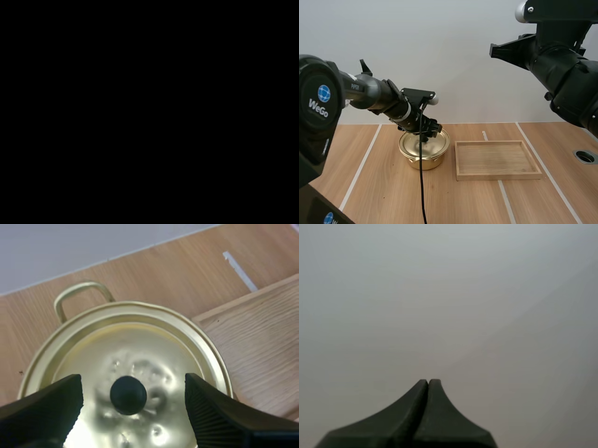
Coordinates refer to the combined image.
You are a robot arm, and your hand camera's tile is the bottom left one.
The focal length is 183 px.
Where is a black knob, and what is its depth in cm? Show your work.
Location: (128, 395)
Edges: (117, 379), (139, 411)
Size in the image = √((139 - 117)² + (411 - 379)²) = 39 px
Real size ≈ 2.8 cm
Depth = focal length × real size / size in the image = 183 × 2.8 / 39 = 13.1 cm
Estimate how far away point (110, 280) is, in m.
0.273
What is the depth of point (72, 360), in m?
0.162
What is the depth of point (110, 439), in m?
0.135
